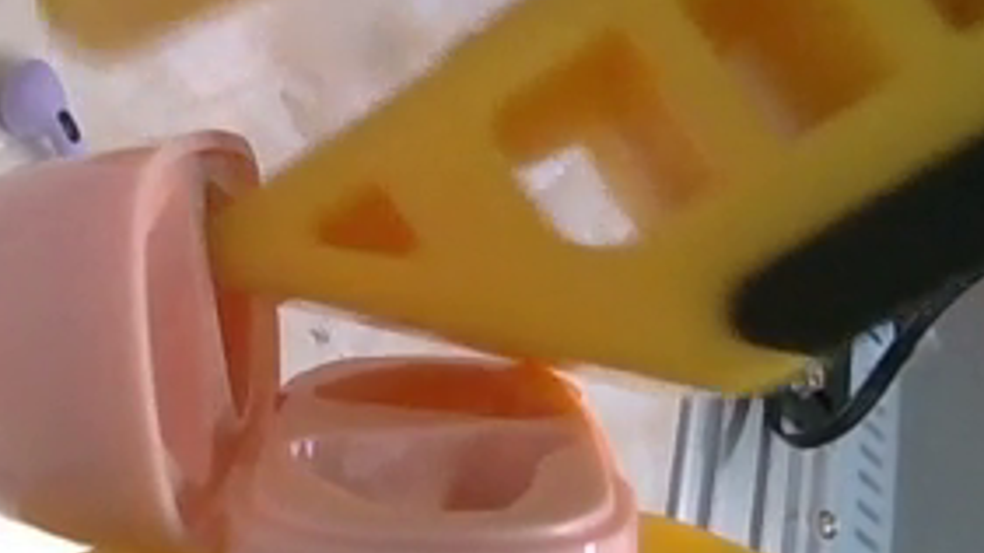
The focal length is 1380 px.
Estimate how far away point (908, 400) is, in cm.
55.3
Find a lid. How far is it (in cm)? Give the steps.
Position in the image: (96, 383)
Edges: (96, 159), (96, 544)
Apparent size = 544 - 159 = 385 px
Actual size ≈ 2.0 cm
Distance = focal length · actual size / apparent size = 1380 · 2.0 / 385 = 7.2 cm
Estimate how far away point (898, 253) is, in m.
0.072
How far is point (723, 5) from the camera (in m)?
0.078
